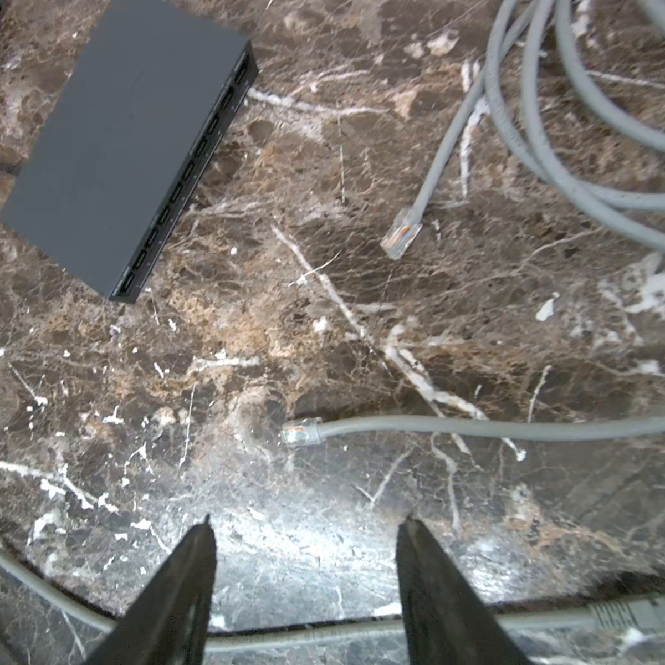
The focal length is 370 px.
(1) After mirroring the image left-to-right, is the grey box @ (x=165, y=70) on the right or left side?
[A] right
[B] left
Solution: A
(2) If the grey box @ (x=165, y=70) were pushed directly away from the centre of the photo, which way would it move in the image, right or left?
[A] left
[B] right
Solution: A
